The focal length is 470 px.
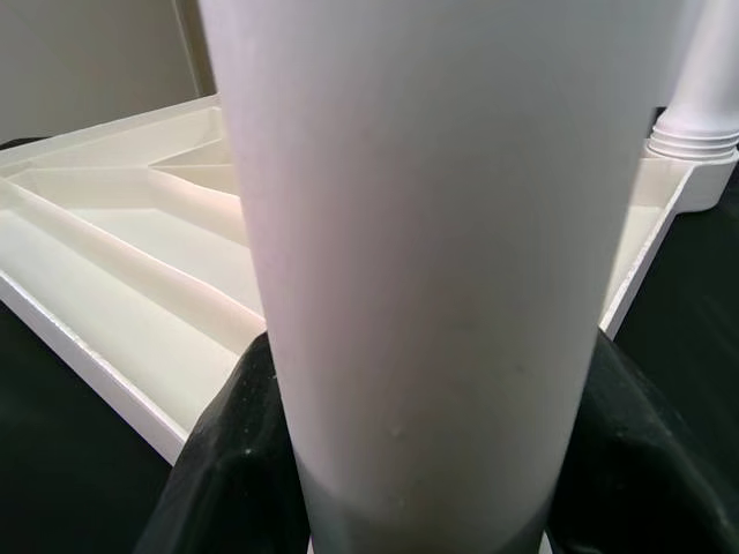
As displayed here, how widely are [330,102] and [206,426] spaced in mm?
42

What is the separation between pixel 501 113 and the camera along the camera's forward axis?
1.75 inches

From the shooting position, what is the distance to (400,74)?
0.140ft

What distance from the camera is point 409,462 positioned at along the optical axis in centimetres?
5.4

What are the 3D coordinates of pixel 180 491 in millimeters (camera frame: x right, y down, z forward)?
(-22, 26, 55)

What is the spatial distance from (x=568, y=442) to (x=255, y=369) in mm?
42

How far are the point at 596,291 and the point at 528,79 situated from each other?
0.028m

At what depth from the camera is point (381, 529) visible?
0.190 ft

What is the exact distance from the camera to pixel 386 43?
4.2cm

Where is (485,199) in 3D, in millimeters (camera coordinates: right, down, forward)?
(12, -7, 49)

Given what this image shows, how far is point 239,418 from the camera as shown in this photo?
0.195 ft

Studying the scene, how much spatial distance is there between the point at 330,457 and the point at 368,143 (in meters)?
0.037

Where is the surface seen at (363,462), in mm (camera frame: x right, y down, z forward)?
(-1, 23, 55)

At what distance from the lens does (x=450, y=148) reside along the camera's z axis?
1.80 inches

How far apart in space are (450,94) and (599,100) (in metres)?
0.016

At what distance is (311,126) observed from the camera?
48 millimetres

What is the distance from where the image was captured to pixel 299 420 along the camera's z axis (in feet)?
0.188
